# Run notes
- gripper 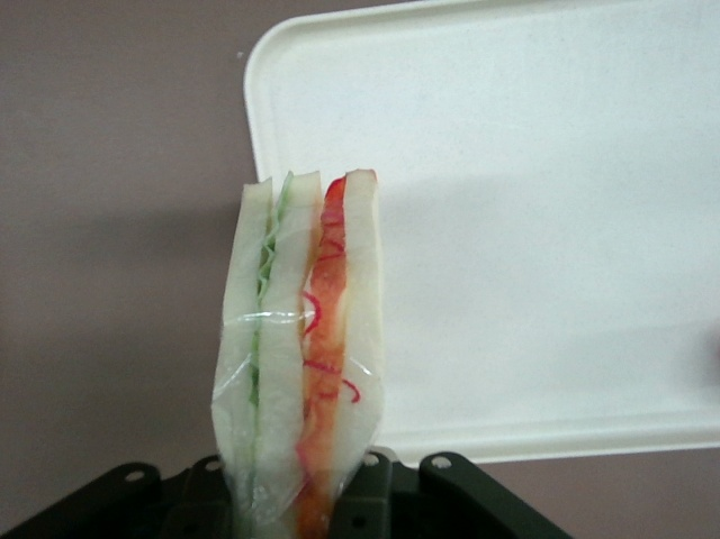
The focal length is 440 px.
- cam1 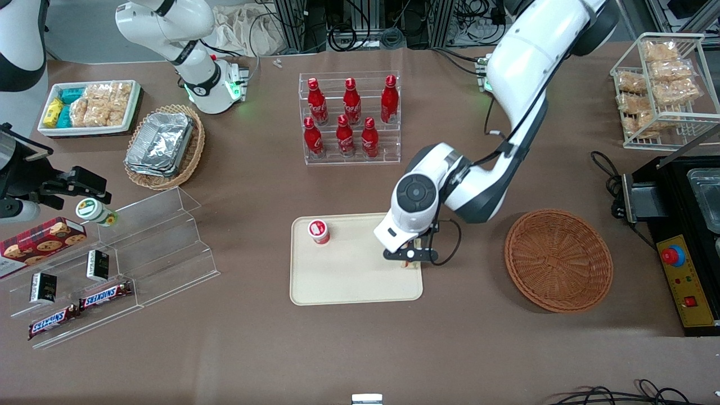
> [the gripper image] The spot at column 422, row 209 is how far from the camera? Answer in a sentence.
Relative to the camera, the spot at column 422, row 209 sits at a depth of 25.2 cm.
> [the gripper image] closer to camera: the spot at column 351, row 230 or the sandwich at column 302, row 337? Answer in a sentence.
The spot at column 351, row 230 and the sandwich at column 302, row 337 differ in depth, and the closer of them is the sandwich at column 302, row 337.
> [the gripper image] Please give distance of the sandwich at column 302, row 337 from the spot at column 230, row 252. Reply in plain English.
Straight-line distance, the sandwich at column 302, row 337 to the spot at column 230, row 252: 16.7 cm.
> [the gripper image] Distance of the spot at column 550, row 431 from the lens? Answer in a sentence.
Along the camera's viewing axis, the spot at column 550, row 431 is 28.4 cm out.
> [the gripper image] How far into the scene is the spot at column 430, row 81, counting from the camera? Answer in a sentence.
Measured from the camera, the spot at column 430, row 81 is 23.6 cm away.
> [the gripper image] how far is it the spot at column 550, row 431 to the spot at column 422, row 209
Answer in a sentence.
As the crow flies, the spot at column 550, row 431 to the spot at column 422, row 209 is 16.9 cm.
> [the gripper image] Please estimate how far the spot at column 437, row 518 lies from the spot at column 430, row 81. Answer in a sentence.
The Euclidean distance from the spot at column 437, row 518 to the spot at column 430, row 81 measures 21.1 cm.
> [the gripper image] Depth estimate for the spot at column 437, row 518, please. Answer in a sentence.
Looking through the camera, the spot at column 437, row 518 is about 10.2 cm away.
